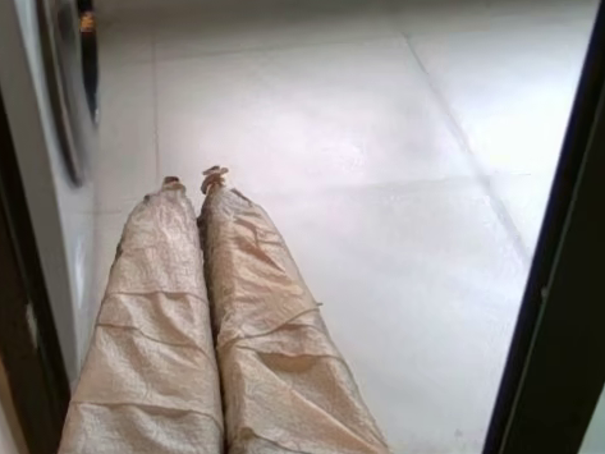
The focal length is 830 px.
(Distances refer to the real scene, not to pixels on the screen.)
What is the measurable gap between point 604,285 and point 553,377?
0.357 ft

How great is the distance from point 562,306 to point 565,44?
3.799ft

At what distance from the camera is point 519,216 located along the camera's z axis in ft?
4.61

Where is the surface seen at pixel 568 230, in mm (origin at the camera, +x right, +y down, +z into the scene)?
(197, 5, 692)

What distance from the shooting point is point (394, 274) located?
1.30 meters

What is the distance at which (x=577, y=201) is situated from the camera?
2.213 ft

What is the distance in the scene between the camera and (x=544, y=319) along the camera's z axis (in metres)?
0.75

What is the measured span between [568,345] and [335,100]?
936mm

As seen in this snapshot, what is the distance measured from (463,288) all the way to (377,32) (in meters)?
0.72

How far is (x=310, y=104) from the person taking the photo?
1623mm

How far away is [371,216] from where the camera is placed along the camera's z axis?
1.39 m

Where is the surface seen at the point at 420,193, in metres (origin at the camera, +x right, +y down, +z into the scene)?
(0.184, -0.051, 1.439)

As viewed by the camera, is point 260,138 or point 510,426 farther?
point 260,138

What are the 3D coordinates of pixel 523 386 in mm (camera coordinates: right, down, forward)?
(194, 146, 802)

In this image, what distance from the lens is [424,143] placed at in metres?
1.54

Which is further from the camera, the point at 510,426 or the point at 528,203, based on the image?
the point at 528,203

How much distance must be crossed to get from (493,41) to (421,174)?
45.5 centimetres

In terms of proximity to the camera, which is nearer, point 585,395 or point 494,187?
point 585,395

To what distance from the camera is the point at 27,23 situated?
30.92 inches

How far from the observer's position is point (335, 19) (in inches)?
72.80

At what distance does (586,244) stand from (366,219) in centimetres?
69.4
